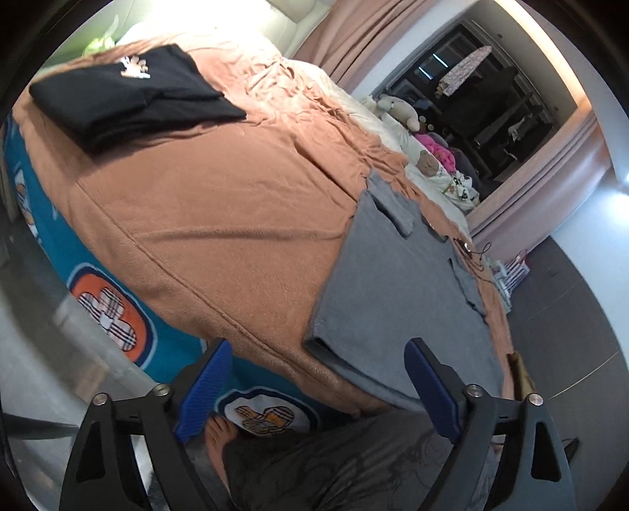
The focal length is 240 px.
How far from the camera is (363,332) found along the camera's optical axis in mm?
227

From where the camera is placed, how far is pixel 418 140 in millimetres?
1494

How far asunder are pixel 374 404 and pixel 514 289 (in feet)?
7.315

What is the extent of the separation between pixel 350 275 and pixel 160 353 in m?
0.268

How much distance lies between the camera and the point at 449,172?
61.45 inches

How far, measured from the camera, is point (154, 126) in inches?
7.44

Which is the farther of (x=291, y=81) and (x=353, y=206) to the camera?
(x=291, y=81)

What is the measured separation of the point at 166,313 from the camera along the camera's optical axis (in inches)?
5.75

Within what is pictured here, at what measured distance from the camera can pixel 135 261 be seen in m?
0.135

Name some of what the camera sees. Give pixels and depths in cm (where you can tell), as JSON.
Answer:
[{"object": "grey T-shirt", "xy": [401, 291], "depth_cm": 32.9}, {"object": "orange bedspread", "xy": [220, 219], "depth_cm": 20.4}, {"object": "folded black garment", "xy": [130, 94]}]

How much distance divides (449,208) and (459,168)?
23.55 inches

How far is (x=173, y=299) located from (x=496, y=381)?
0.630 metres

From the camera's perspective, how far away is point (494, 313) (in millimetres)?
762

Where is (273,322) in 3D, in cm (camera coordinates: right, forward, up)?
(-3.3, 18.5, -4.0)

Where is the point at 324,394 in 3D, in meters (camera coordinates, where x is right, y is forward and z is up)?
(0.008, 0.197, -0.109)

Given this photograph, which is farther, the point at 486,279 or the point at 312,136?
the point at 486,279

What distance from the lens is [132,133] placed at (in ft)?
0.532

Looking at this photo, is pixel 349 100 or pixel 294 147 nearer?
pixel 294 147
